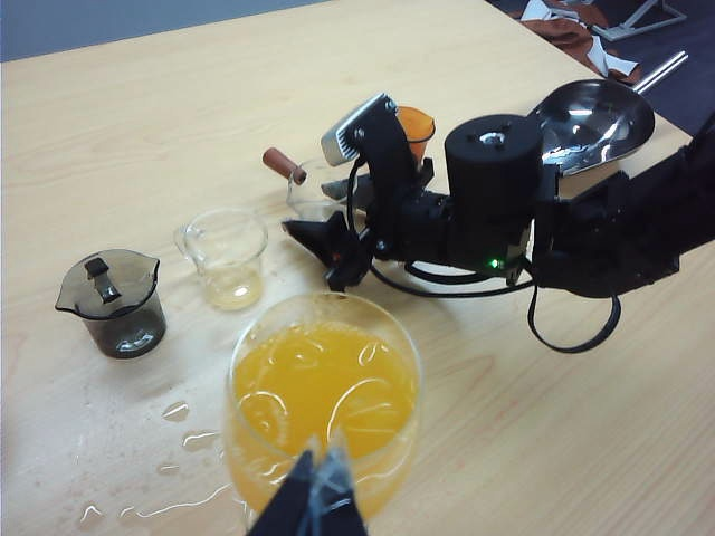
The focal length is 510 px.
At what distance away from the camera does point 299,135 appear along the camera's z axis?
56.4cm

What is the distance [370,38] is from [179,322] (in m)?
0.51

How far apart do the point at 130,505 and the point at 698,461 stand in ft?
1.31

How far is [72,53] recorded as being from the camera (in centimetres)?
60.7

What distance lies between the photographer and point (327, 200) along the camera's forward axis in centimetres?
46.2

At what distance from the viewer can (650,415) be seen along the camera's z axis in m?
0.40

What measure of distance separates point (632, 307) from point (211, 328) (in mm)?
372

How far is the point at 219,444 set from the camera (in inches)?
13.54

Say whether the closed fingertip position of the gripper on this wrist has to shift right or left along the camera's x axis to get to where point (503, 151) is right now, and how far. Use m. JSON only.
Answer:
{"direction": "right", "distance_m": 0.091}

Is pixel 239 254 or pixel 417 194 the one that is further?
pixel 239 254

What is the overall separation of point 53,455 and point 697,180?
0.42m

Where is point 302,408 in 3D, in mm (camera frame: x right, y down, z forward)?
(-24, 52, 188)

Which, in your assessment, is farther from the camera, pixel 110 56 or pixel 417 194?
pixel 110 56

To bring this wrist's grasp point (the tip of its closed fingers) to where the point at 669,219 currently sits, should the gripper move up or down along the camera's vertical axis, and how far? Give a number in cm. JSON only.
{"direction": "up", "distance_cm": 6.6}

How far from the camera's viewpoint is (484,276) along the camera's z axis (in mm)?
401

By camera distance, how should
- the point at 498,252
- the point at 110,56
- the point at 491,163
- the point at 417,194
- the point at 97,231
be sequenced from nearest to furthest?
the point at 491,163, the point at 498,252, the point at 417,194, the point at 97,231, the point at 110,56

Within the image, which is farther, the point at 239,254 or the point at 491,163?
the point at 239,254

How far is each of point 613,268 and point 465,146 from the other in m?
0.12

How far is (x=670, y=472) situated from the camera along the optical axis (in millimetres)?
373

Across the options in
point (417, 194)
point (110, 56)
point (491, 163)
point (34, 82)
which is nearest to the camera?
point (491, 163)

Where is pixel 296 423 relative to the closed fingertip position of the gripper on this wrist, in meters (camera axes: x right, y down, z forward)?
(-0.016, 0.018, 0.090)

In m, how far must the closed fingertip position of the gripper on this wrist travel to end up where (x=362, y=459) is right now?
0.09

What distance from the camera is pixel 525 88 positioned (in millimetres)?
687

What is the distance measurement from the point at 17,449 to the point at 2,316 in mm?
110

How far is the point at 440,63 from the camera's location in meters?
0.70

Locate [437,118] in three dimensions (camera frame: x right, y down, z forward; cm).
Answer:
(8.6, -18.3, 61.9)

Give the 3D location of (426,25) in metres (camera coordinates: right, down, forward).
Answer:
(0.089, -0.369, 0.769)
